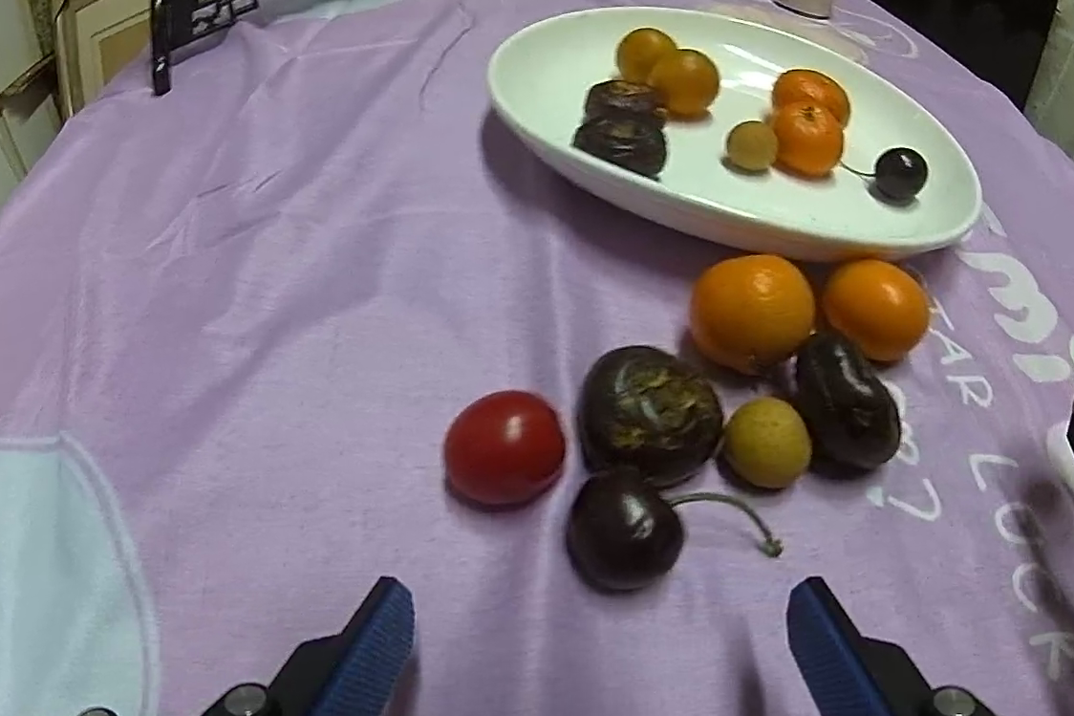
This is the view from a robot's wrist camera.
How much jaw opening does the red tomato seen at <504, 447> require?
3.1 cm
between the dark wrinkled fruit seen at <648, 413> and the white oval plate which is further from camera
The white oval plate
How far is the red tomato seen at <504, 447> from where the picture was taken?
14.2 cm
